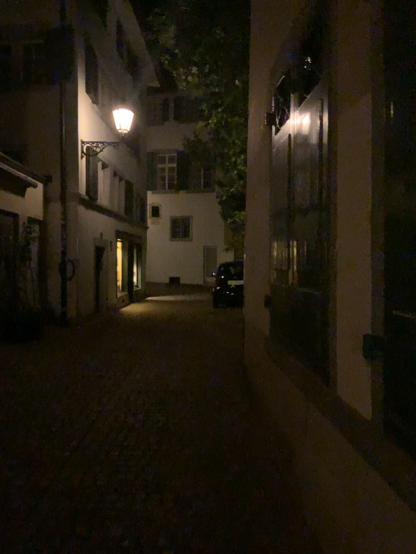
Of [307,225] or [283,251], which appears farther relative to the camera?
[283,251]

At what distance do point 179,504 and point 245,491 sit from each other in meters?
0.44

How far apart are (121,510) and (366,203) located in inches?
90.8

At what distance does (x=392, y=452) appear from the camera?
161 cm

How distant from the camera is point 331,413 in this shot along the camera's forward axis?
228cm

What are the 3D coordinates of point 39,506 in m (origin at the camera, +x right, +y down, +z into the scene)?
(-1.05, 1.47, 2.90)

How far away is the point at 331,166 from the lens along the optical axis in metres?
2.31

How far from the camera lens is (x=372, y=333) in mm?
1807

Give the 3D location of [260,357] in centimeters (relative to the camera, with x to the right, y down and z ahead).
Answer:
(51, 83, 447)

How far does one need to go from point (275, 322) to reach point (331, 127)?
166 cm

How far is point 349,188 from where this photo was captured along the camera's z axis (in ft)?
6.90

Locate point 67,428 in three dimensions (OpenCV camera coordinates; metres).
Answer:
(-1.26, 1.42, 4.19)

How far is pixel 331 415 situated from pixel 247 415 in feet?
7.65

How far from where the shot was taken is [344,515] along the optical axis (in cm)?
208

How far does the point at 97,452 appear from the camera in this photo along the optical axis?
3.71 metres

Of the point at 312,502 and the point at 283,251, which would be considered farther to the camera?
the point at 283,251

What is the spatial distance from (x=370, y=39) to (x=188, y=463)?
2992mm

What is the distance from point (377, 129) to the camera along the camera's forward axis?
1.75 meters

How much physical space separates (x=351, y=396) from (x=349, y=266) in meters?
0.59

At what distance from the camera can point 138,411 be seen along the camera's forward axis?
4.70 meters
